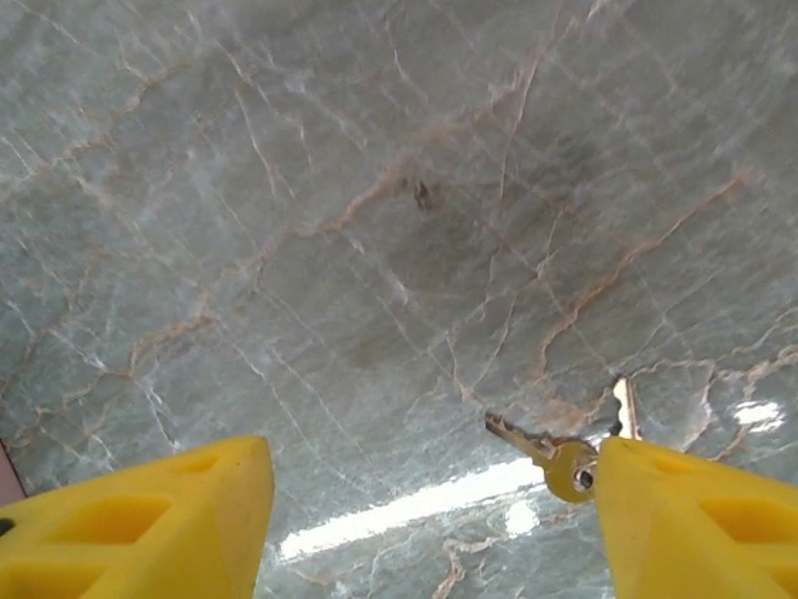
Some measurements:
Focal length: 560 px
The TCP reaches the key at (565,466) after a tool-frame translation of 32 mm to the right, 33 mm down and 30 mm forward.
